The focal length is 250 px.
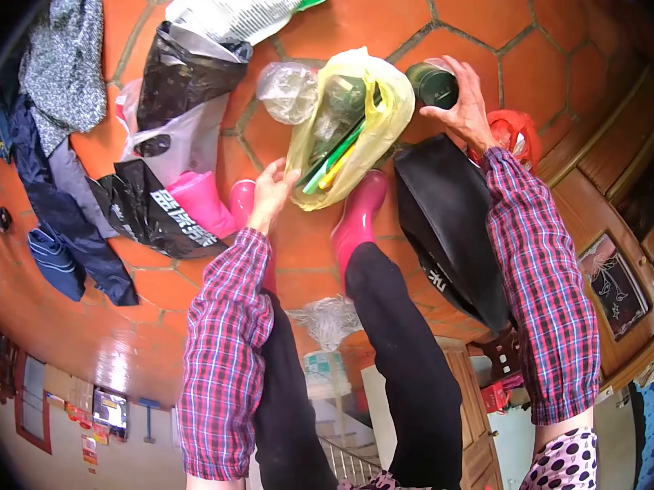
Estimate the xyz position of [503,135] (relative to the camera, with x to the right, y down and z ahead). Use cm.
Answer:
(38.2, -24.3, 41.3)

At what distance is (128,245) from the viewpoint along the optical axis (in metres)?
0.54

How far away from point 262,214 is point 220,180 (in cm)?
19.6

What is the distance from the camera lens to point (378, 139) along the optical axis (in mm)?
324

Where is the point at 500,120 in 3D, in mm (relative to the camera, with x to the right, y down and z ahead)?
(372, -276, 404)

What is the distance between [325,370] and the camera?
119.1cm

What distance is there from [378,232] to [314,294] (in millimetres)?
321

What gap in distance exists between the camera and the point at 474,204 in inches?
15.22

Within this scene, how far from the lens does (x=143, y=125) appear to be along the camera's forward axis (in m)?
0.34

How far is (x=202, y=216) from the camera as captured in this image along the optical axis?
41.9 cm

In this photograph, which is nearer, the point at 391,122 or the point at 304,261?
the point at 391,122

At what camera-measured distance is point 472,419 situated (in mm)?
1102

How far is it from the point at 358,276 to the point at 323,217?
0.20 meters

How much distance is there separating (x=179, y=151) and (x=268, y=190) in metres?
0.16

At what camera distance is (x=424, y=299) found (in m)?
1.04

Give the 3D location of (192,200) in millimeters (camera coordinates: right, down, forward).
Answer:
(-231, -77, 386)

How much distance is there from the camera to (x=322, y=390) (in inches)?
46.61

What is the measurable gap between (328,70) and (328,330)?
0.83 metres

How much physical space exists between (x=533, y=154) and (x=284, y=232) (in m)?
0.65
